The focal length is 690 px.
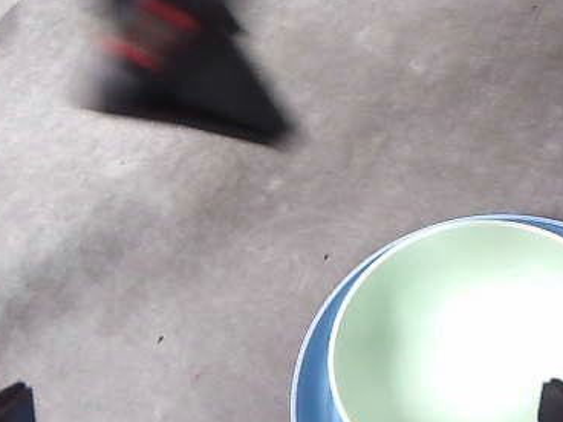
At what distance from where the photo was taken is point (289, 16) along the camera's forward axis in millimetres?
611

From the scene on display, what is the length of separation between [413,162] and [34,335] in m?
0.295

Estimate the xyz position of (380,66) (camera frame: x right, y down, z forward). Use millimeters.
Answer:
(75, -110, 530)

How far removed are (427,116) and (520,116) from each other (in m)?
0.062

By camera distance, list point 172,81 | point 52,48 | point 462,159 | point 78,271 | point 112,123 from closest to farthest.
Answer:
point 172,81, point 462,159, point 78,271, point 112,123, point 52,48

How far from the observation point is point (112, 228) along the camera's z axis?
53.4 cm

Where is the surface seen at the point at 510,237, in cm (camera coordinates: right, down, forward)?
(11.5, 1.4, 34.7)

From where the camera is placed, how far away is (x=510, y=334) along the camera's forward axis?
0.360 m

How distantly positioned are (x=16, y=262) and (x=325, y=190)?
0.260 m

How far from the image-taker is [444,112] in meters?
0.478

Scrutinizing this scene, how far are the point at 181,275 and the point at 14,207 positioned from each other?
8.04 inches

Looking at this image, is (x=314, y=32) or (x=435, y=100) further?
(x=314, y=32)

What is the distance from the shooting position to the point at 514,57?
0.483 metres

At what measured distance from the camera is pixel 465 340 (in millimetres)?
366

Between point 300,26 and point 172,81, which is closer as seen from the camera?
point 172,81

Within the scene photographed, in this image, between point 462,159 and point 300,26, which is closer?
point 462,159

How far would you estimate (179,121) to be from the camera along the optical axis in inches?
10.84

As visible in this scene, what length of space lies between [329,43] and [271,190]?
0.490 feet

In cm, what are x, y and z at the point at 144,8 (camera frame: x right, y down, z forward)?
(-4.9, -7.3, 25.3)

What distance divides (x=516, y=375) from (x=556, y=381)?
0.249 metres

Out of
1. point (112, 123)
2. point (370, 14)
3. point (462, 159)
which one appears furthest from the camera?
point (112, 123)

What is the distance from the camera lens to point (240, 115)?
27.7cm

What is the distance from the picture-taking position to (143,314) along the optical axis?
470 millimetres
